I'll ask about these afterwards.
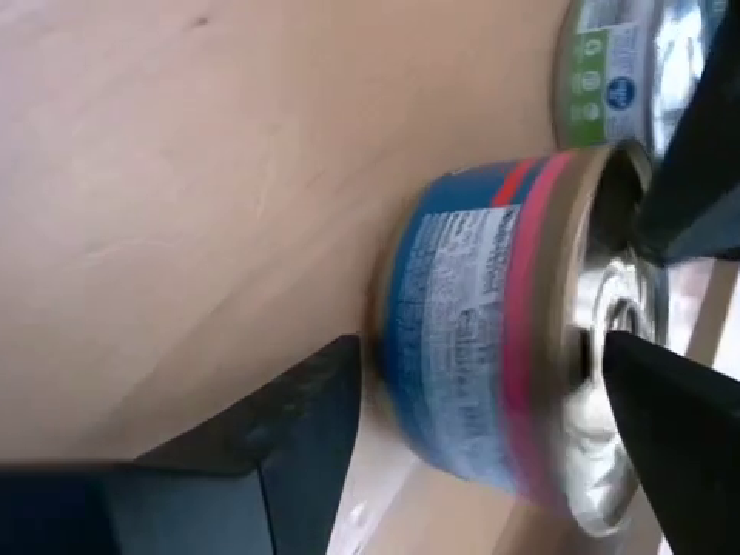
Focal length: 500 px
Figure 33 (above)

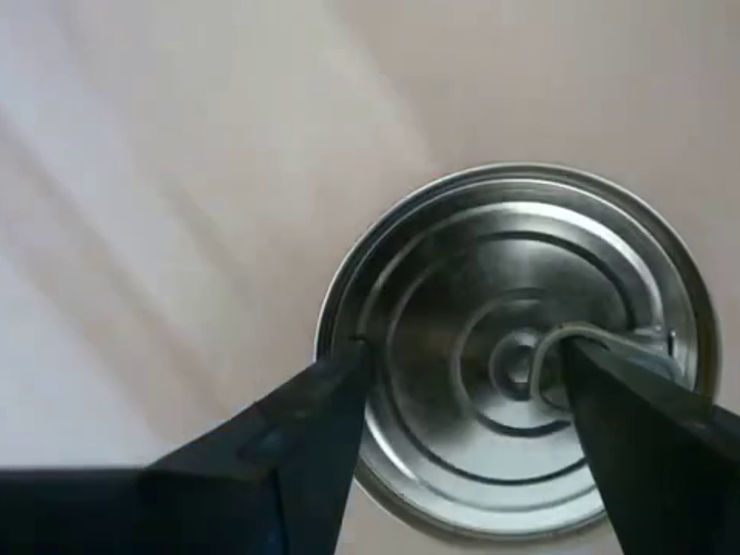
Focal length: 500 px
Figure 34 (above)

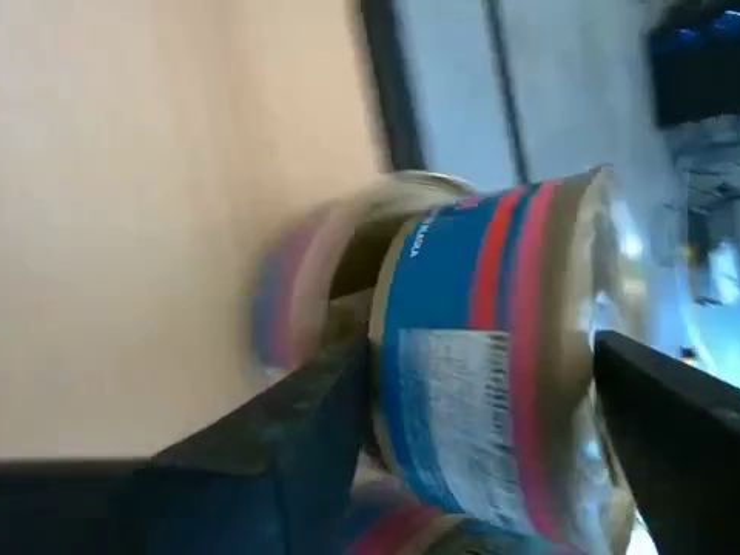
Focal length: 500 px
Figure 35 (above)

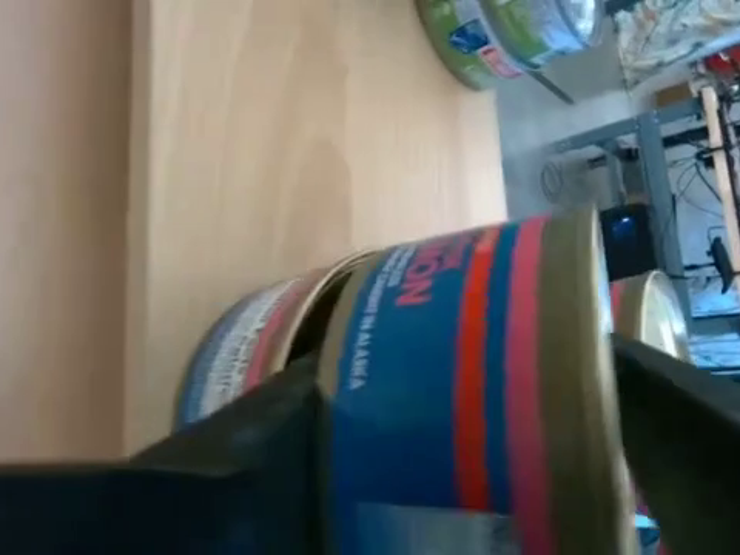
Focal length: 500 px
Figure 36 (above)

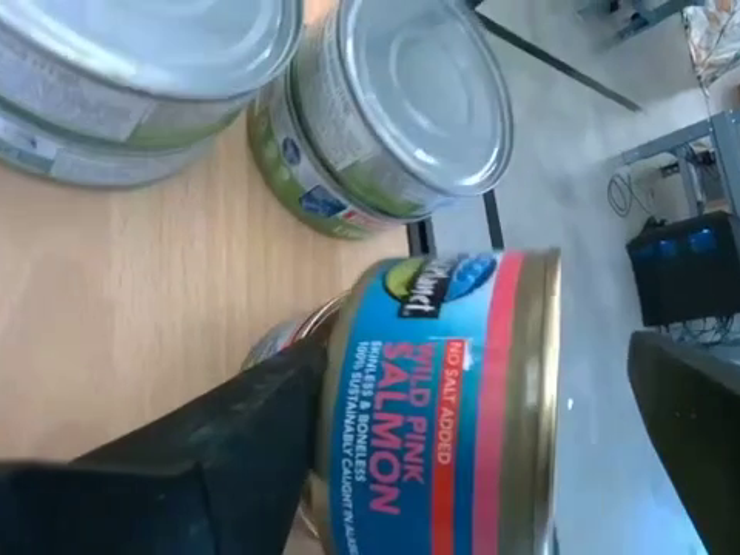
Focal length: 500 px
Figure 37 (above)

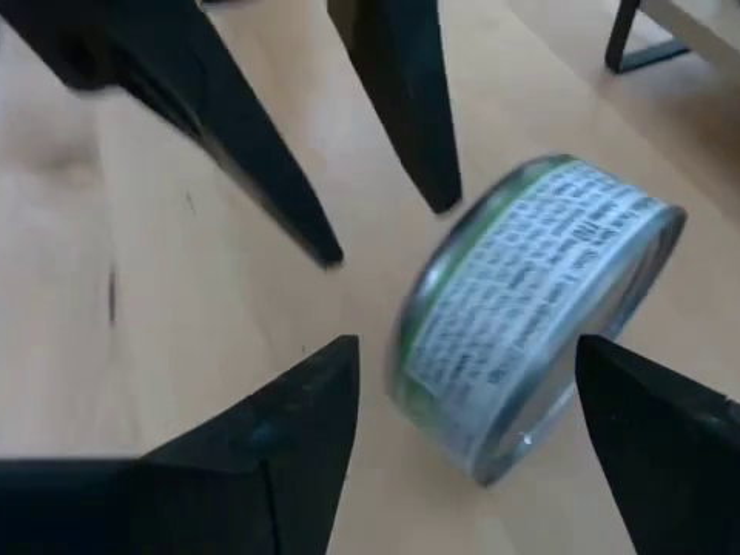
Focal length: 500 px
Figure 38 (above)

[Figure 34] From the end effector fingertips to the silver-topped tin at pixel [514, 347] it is 4 centimetres.
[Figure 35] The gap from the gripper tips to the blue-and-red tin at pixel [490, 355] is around 2 centimetres.
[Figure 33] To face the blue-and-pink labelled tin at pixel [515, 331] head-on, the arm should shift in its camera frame up.
